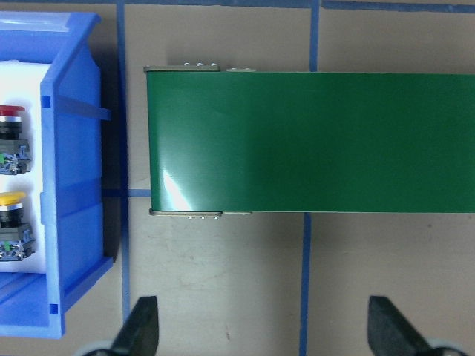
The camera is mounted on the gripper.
If the blue bin @ 35,300 were pushed sideways toward the image's middle, would it go left or right?

Right

If the yellow button @ 9,198 is the target, which direction of camera turn would correct the aim, left or right?

Left

